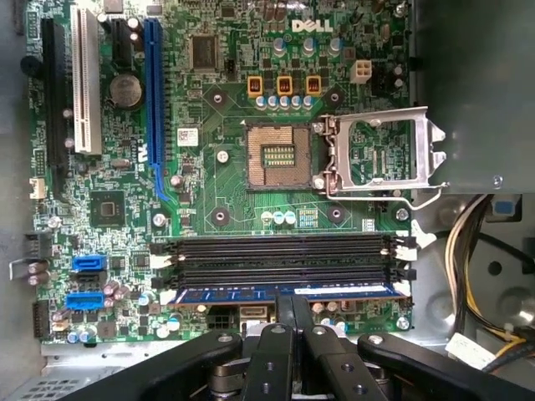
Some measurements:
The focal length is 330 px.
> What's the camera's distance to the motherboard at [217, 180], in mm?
Estimated at 211 mm.
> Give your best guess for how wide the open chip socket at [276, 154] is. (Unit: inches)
Maybe 1.6 in.
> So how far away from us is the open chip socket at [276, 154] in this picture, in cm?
About 21.1 cm from the camera.
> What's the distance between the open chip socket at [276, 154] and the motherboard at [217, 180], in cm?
They're about 4.1 cm apart.
